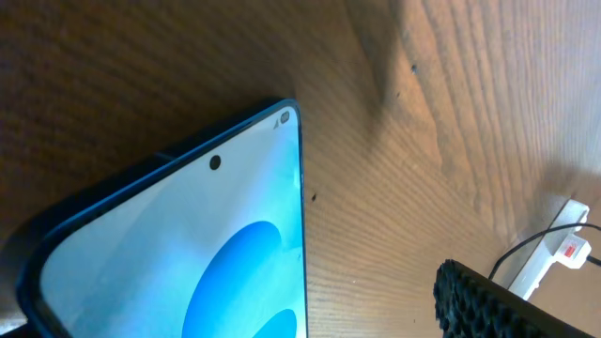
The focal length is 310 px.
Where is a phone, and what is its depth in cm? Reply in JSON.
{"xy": [167, 261], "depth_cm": 8.3}
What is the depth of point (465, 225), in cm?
25.5
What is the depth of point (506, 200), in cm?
29.8
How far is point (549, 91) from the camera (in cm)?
24.4
